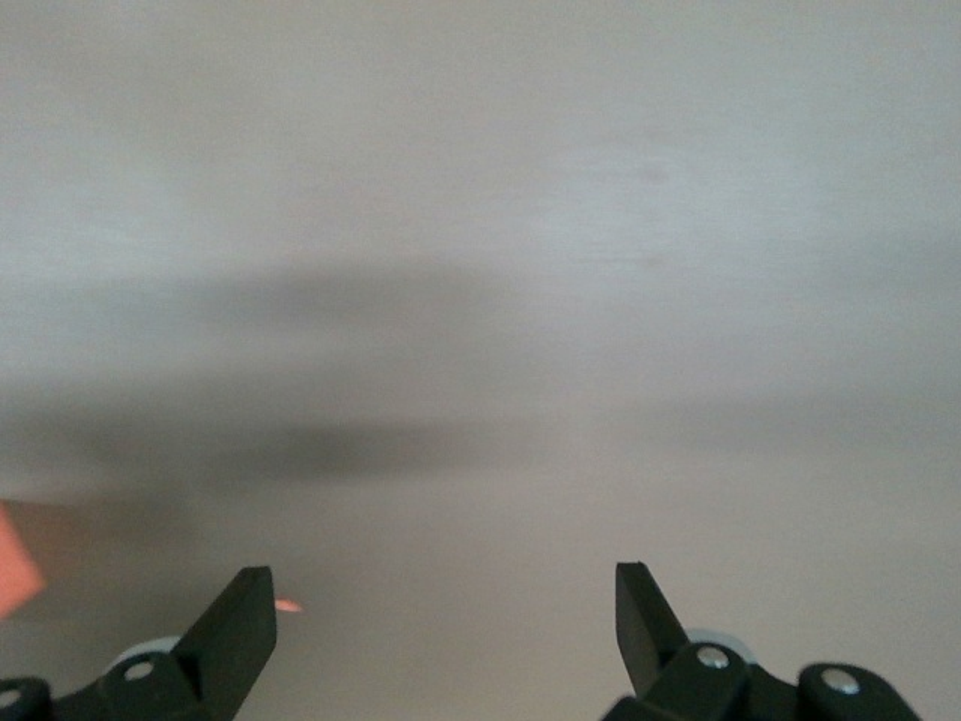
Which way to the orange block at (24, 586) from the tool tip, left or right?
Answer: left
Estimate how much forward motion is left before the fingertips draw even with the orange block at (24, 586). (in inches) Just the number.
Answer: 7.8
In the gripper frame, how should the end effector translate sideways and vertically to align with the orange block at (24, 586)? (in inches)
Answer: left 11.1, down 4.2
